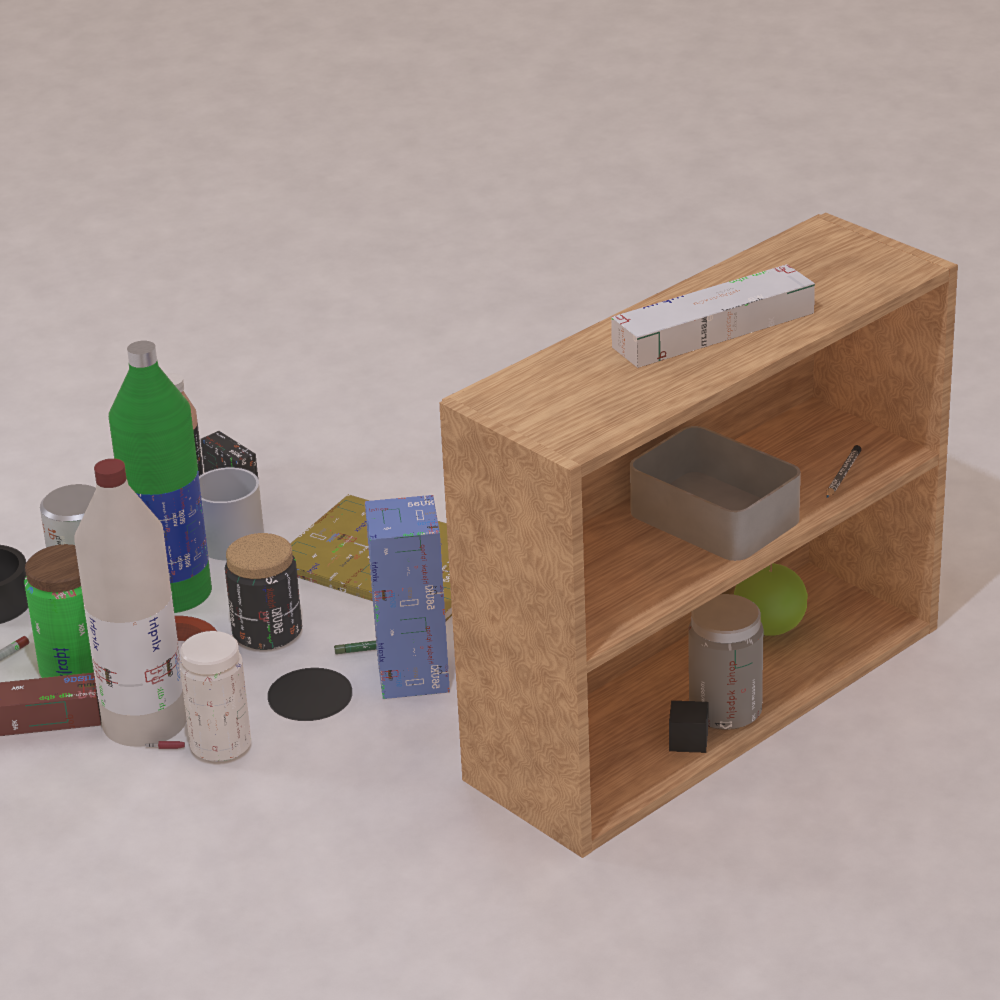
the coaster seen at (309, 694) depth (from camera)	2.79 metres
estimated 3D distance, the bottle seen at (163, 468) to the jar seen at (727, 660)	0.65 metres
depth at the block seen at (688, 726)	2.65 metres
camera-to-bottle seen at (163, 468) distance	2.84 metres
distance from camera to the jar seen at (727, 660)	2.64 metres
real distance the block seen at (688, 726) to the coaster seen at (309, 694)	0.41 metres
